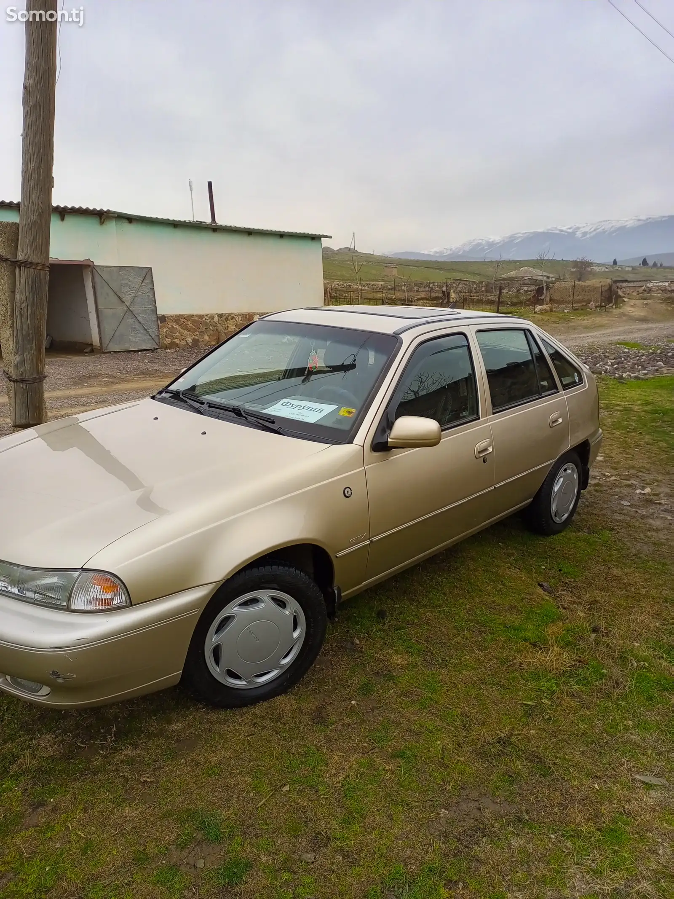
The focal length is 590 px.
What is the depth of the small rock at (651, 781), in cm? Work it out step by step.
Endpoints: (634, 776), (669, 784)
Real size ≈ 14.2 cm
Apparent size = √((669 − 634)² + (784 − 776)²) = 36 px
Distance from the camera = focal length × real size / apparent size = 590 × 14.2 / 36 = 232.7 cm
